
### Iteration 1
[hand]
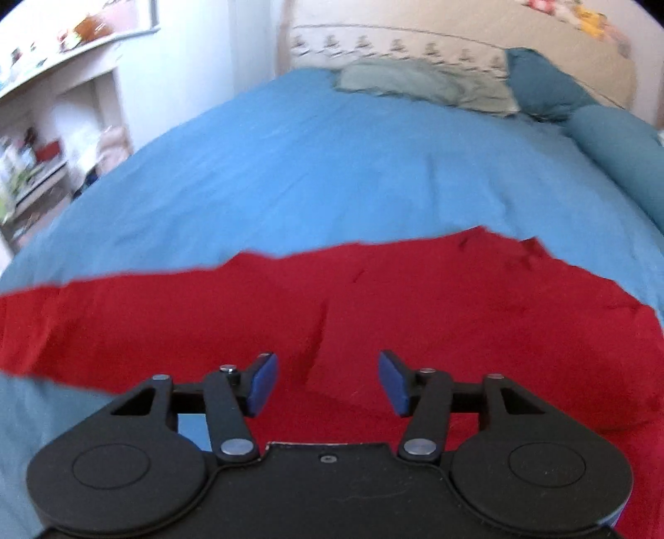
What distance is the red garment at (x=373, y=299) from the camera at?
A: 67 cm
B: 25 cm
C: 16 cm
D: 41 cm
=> B
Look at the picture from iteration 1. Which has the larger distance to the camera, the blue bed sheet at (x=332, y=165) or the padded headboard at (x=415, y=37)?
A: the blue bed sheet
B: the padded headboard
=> B

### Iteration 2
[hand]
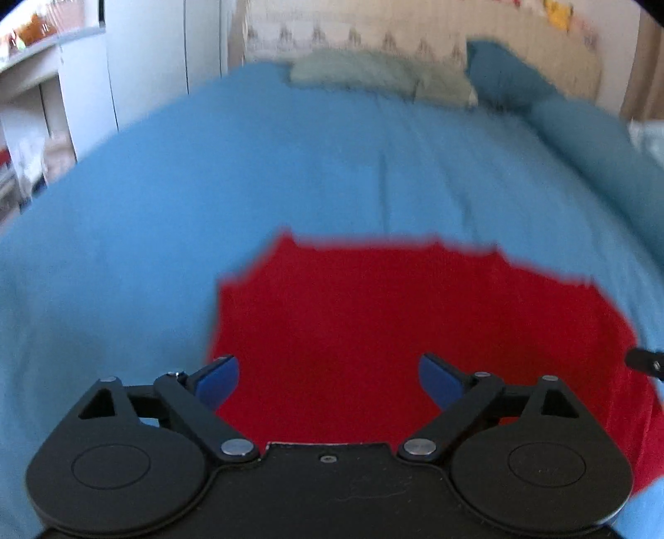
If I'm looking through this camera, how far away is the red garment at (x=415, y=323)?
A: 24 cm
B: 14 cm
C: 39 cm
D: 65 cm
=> A
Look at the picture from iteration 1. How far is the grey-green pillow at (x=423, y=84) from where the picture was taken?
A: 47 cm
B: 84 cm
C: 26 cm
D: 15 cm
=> B
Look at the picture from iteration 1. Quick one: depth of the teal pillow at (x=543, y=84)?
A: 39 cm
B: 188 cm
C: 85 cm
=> C
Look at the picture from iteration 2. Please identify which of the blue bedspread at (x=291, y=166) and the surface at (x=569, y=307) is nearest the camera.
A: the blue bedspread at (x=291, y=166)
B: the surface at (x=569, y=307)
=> B
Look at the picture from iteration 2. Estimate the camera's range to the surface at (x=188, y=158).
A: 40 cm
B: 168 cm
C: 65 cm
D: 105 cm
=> A
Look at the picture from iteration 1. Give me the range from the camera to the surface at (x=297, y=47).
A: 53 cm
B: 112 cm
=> B
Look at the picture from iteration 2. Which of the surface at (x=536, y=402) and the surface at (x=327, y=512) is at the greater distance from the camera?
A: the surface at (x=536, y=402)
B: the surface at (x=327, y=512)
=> A
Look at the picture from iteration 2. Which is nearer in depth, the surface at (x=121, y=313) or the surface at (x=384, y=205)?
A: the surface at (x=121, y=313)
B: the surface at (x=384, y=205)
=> A
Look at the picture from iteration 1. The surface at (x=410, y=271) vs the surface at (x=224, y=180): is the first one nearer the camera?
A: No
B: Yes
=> B
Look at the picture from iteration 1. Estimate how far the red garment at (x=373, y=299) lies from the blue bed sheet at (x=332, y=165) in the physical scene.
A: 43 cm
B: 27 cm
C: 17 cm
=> B
